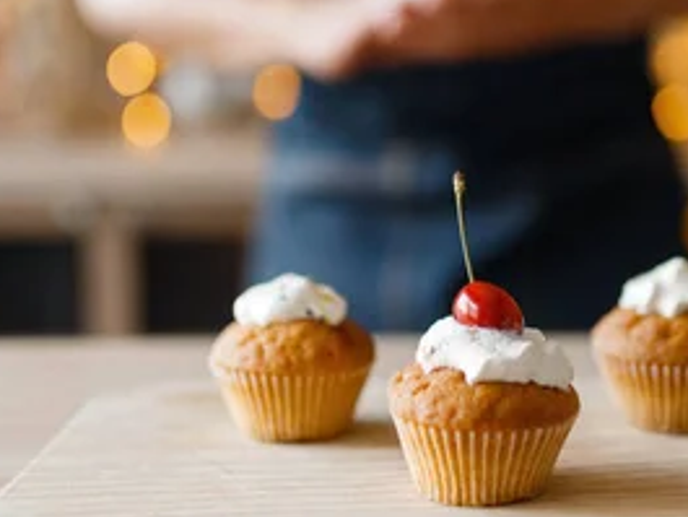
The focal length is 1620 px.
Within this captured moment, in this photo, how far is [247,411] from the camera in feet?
2.96

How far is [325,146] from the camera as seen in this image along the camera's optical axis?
1.45 meters

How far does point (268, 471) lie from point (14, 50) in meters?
2.14

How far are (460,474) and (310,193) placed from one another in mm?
704

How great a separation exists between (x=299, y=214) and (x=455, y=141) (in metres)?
0.16

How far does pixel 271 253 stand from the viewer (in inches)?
60.0

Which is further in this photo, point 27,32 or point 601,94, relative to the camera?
point 27,32

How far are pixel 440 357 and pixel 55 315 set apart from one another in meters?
1.71

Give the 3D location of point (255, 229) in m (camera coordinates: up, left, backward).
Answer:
(0.04, 0.13, -2.40)

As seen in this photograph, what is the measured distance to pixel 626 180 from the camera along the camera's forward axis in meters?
1.41

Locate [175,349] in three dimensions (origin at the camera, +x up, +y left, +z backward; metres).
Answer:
(-0.07, 0.13, -1.26)

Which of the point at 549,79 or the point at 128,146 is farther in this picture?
the point at 128,146

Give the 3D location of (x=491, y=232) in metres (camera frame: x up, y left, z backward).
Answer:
(0.02, -0.13, -1.39)

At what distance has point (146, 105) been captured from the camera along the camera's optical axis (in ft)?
9.63

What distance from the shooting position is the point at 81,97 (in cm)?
293

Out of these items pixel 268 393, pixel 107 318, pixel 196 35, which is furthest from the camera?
pixel 107 318

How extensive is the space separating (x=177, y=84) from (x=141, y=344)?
5.22ft

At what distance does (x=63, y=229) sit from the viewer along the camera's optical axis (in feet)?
8.02

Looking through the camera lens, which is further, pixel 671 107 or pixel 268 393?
pixel 671 107

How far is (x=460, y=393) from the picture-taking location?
0.81 meters

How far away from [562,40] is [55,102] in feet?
5.72

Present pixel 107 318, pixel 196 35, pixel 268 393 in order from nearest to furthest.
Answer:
pixel 268 393
pixel 196 35
pixel 107 318

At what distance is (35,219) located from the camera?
2440 millimetres
